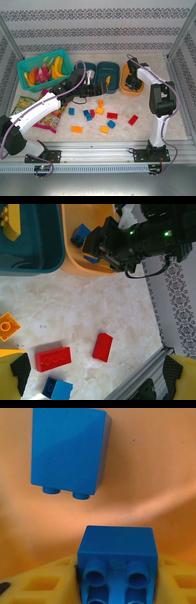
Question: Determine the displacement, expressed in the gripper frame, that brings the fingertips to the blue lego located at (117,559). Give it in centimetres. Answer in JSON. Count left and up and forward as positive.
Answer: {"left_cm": 0.0, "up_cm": 1.6, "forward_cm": -1.3}

